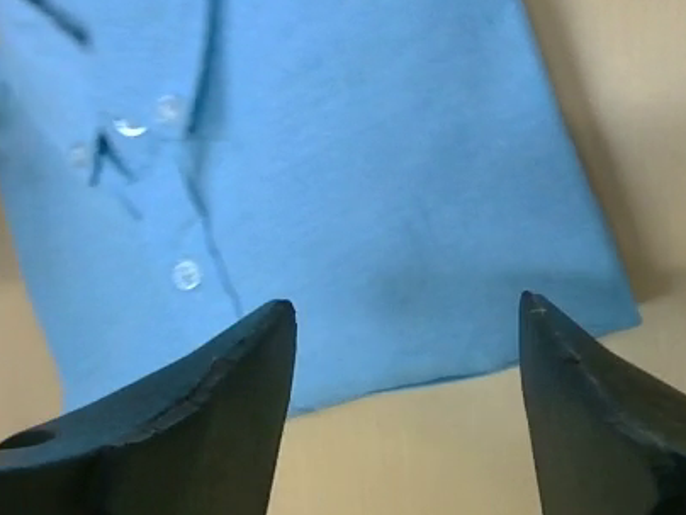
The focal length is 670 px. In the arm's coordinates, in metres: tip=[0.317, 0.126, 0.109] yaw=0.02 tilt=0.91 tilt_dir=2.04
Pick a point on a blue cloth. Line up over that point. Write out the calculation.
Blue cloth: pixel (258, 84)
Where the gripper would land: (503, 277)
Gap right in the image ≈ -0.080 m
Gap up in the image ≈ 0.061 m
Image right, in the arm's axes = (cos(yaw), sin(yaw)) = (cos(0.02), sin(0.02)) = (1.000, 0.020)
Image up, in the arm's axes = (-sin(yaw), cos(yaw)) = (-0.020, 1.000)
Move = gap right × image right + gap up × image up = -0.080 × (1.000, 0.020) + 0.061 × (-0.020, 1.000) = (-0.081, 0.059) m
New position = tip + move = (0.317, 0.126) + (-0.081, 0.059) = (0.236, 0.185) m
Length of the move = √((-0.081)² + 0.059²) = 0.100 m
Lined up to begin with (within 0.02 m)? 0.100 ≥ 0.02, so no
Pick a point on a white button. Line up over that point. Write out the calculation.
White button: pixel (185, 272)
Where the gripper would land: (503, 277)
Gap right in the image ≈ -0.125 m
Gap up in the image ≈ -0.005 m
Image right, in the arm's axes = (cos(yaw), sin(yaw)) = (cos(0.02), sin(0.02)) = (1.000, 0.020)
Image up, in the arm's axes = (-sin(yaw), cos(yaw)) = (-0.020, 1.000)
Move = gap right × image right + gap up × image up = -0.125 × (1.000, 0.020) + (-0.005) × (-0.020, 1.000) = (-0.125, -0.007) m
New position = tip + move = (0.317, 0.126) + (-0.125, -0.007) = (0.192, 0.119) m
Length of the move = √((-0.125)² + (-0.007)²) = 0.125 m
Lined up to begin with (within 0.02 m)? 0.125 ≥ 0.02, so no
